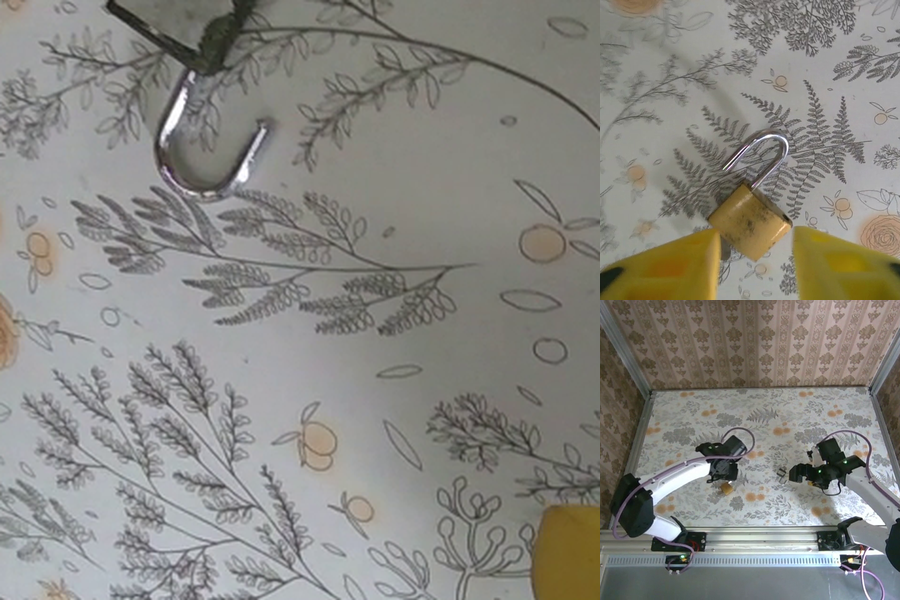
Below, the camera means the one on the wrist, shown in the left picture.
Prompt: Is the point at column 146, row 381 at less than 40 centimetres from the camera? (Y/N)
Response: Y

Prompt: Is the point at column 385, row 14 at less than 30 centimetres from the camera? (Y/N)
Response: Y

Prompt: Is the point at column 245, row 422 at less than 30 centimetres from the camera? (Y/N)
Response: Y

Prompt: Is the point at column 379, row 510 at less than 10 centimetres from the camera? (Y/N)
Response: N

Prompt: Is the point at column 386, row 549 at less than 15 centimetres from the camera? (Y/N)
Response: N

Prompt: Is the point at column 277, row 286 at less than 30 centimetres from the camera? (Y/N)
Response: Y

